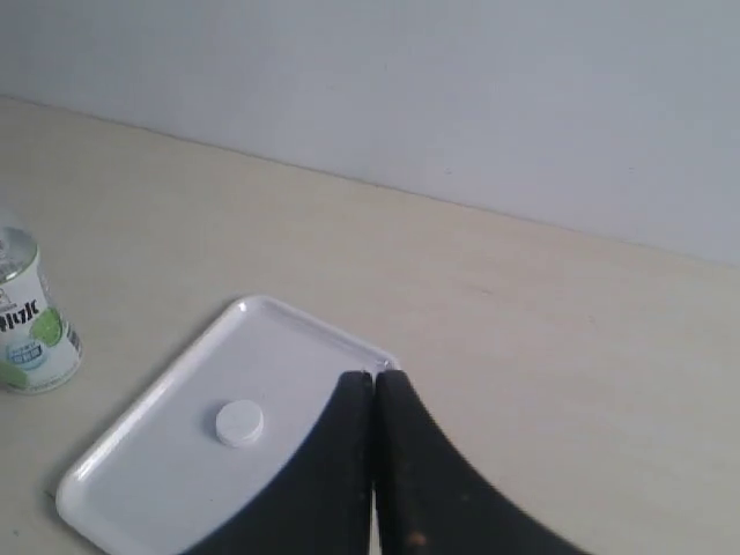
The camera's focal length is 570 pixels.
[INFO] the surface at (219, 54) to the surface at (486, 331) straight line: 46.4 cm
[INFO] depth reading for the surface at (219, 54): 71.0 cm
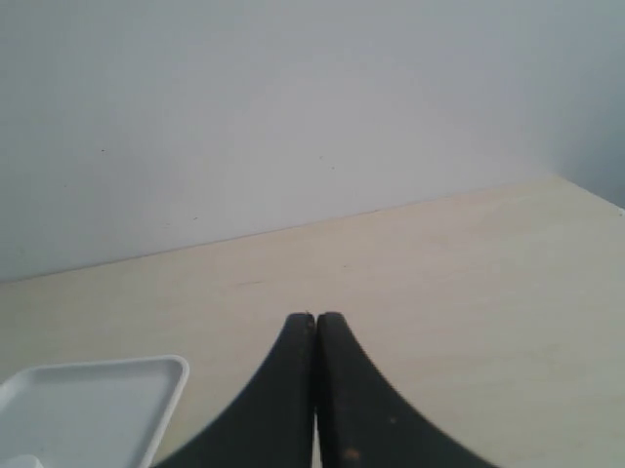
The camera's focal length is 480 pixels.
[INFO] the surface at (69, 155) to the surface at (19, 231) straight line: 14.0 cm
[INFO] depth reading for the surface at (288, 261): 62.6 cm
